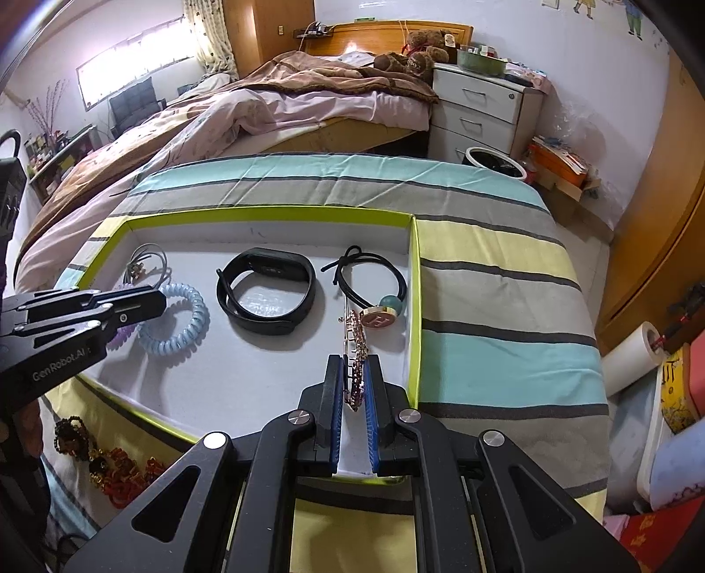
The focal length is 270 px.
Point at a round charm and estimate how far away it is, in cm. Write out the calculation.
Pixel: (375, 317)
Edge pixels: (359, 317), (396, 317)
Apparent size = 396 - 359 = 37 px
Physical size ≈ 1.9 cm
Distance from the camera = focal length × physical size / apparent size = 270 × 1.9 / 37 = 13.9 cm
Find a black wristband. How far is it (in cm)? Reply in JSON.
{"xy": [263, 261], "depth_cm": 16.9}
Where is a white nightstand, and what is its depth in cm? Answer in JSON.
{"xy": [480, 110], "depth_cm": 78.6}
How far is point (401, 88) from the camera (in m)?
0.835
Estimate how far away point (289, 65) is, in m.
1.314
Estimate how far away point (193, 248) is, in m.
0.205
